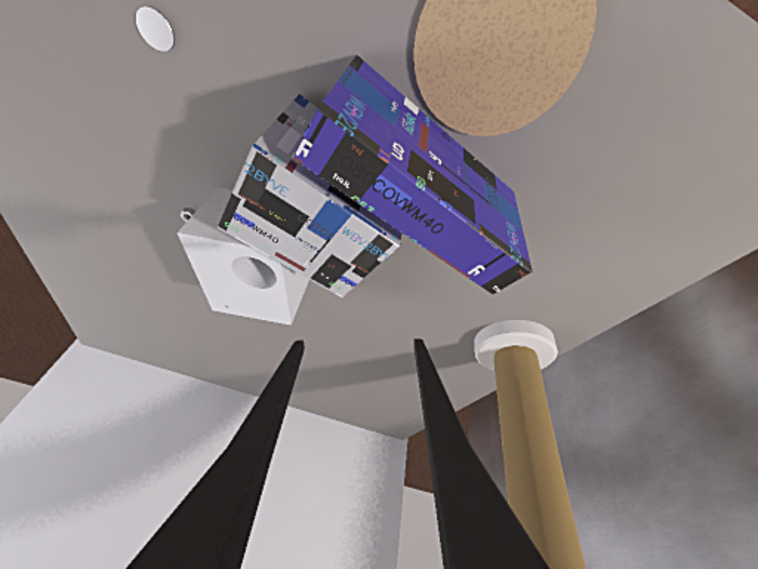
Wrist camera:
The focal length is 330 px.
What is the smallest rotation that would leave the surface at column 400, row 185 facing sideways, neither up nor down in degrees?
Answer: 89
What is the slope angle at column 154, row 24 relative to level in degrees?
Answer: 0
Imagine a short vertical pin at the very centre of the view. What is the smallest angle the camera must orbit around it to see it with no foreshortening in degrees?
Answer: 42
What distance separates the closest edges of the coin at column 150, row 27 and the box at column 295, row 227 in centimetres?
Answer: 7.9
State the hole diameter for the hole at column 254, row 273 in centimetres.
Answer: 3.8
